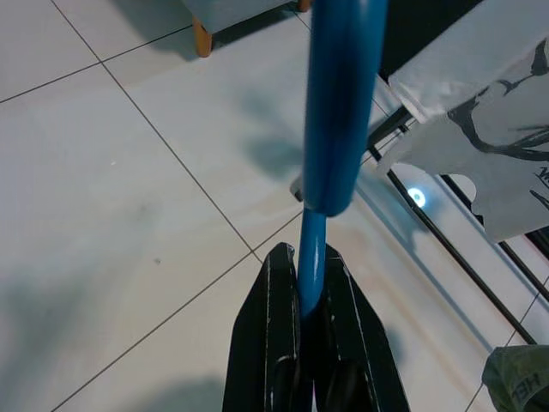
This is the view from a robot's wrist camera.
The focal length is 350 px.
1. Please report the distance between the lens and the point at x=105, y=349. (Unit: cm)
The camera is 61.8 cm from the point at x=105, y=349.
2. What's the distance to the point at x=533, y=123 from the camera position, in cm?
Approximately 47.2 cm.
3. Where along the depth axis is the point at x=442, y=330, counting from the camera, in cm?
Approximately 80.2 cm.
4. Say whether the point at x=269, y=157 is located less than 180 cm from the camera that shot this.
Yes.
